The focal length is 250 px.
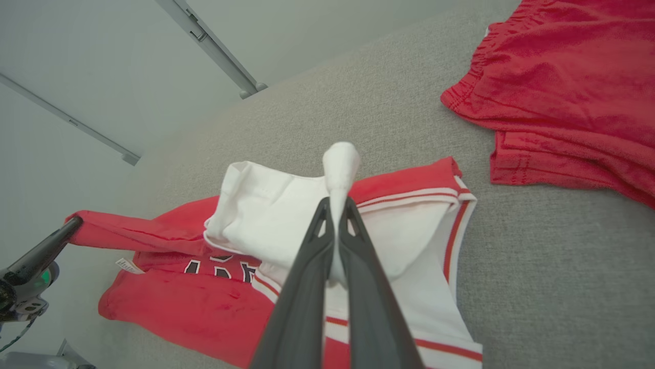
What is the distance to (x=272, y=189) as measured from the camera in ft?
0.483

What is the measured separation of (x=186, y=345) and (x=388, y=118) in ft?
0.921

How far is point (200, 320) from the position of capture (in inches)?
9.05

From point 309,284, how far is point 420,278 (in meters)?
0.112

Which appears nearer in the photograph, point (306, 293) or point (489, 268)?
point (306, 293)

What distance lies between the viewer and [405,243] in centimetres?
15.2

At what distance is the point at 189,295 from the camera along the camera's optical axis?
0.250 m

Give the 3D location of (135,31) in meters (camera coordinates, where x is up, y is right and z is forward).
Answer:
(0.415, -0.524, 0.667)

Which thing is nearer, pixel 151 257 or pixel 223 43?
pixel 151 257

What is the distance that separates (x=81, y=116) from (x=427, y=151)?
1375 millimetres

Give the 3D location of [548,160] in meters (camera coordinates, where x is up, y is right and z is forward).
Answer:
(0.013, 0.126, 0.141)

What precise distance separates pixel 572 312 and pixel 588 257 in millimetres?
30

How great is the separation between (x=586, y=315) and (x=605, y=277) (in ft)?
0.070

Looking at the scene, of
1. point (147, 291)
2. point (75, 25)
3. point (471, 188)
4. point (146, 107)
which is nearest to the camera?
point (471, 188)

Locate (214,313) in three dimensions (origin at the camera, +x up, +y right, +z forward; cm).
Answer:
(-11.6, -10.1, 22.4)

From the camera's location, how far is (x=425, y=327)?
0.137 m

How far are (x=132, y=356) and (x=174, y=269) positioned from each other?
150 mm

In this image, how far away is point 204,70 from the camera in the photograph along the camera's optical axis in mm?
765

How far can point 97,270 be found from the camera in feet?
1.589

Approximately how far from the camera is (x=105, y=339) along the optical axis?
366mm

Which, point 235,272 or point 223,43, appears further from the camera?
point 223,43

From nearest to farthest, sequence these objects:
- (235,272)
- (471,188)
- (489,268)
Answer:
(489,268), (471,188), (235,272)

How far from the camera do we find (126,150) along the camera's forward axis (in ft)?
3.962
